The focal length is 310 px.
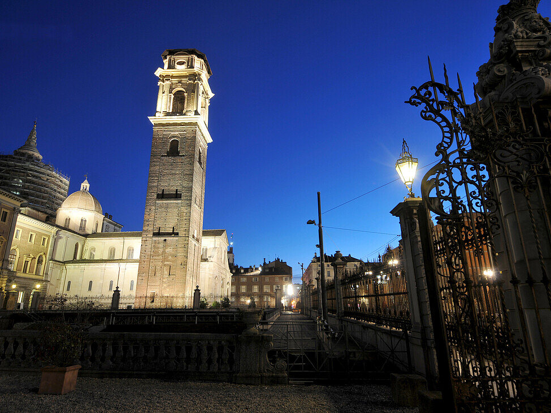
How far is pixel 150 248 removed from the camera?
127 ft

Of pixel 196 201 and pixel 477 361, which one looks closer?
pixel 477 361

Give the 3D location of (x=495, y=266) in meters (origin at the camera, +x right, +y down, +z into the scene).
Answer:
(3.22, 0.88, 4.66)

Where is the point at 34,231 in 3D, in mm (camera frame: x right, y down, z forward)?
(-37359, 3934, 47099)

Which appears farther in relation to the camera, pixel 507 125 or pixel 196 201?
pixel 196 201

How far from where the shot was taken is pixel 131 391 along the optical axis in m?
6.69

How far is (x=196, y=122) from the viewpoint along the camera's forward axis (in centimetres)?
4404

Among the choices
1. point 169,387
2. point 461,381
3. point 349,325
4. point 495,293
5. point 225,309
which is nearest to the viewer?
point 461,381

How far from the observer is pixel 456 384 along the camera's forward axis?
3.77 metres

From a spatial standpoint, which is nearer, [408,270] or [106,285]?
[408,270]

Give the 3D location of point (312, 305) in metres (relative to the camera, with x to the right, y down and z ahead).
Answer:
(4.20, 11.27, 35.65)

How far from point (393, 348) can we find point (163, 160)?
39.9m

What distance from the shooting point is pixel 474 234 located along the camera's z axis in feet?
14.4

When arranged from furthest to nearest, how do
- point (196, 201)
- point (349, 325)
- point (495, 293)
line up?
1. point (196, 201)
2. point (349, 325)
3. point (495, 293)

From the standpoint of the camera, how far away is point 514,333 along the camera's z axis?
16.5ft

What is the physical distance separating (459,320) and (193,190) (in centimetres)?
3999

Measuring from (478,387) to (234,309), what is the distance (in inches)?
1286

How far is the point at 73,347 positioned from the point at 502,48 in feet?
32.3

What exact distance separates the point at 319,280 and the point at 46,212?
65175 millimetres

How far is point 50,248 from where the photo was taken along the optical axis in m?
49.6

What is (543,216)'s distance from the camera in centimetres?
431

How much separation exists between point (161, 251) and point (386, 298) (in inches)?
1296

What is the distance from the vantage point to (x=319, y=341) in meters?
15.2
